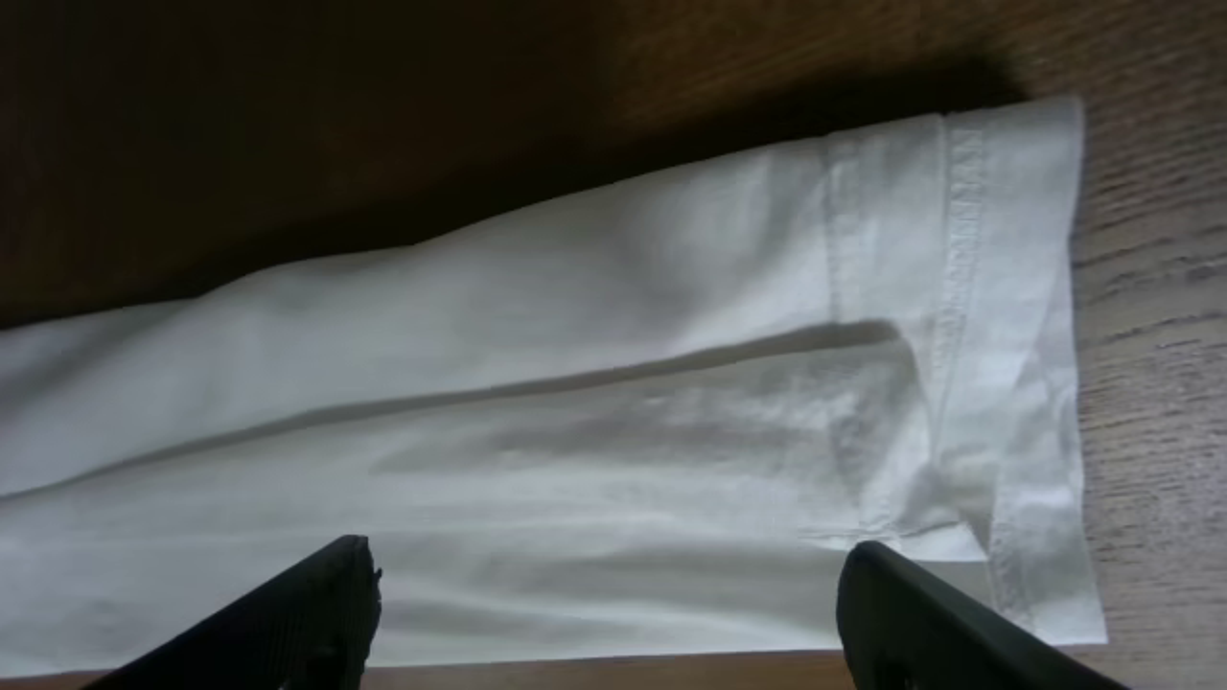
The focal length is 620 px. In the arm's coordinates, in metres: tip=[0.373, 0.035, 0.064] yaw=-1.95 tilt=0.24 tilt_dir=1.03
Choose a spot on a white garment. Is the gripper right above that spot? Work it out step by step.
White garment: pixel (704, 374)
Going straight down, the gripper lands at: (666, 402)
Error right in the image ≈ 0.008 m
Error up in the image ≈ 0.006 m
Image right, in the arm's axes = (cos(yaw), sin(yaw)) = (cos(-1.95), sin(-1.95)) = (-0.370, -0.929)
Image up, in the arm's axes = (-sin(yaw), cos(yaw)) = (0.929, -0.370)
Move = error right · image right + error up · image up = 0.008 · (-0.370, -0.929) + 0.006 · (0.929, -0.370) = (0.003, -0.010) m
Target = tip + move = (0.373, 0.035) + (0.003, -0.010) = (0.376, 0.025) m
Distance to move = √(0.003² + (-0.010)²) = 0.010 m
Lined up (within 0.02 m)? 0.010 < 0.02, so yes
